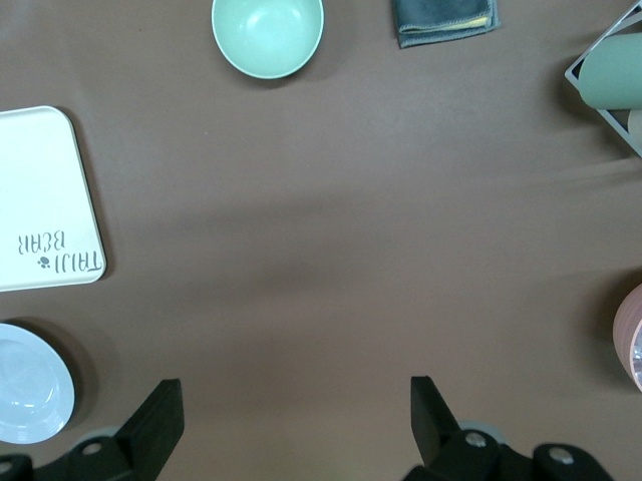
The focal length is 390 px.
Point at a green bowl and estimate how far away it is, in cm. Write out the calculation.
Pixel: (268, 37)
Endpoints: (216, 40), (320, 40)
Apparent span = 320 − 216 = 104 px
Real span ≈ 13.0 cm
Distance from the camera = focal length × real span / apparent span = 390 × 13.0 / 104 = 48.8 cm
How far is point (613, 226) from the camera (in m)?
0.529
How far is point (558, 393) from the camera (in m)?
0.588
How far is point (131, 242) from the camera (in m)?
0.592
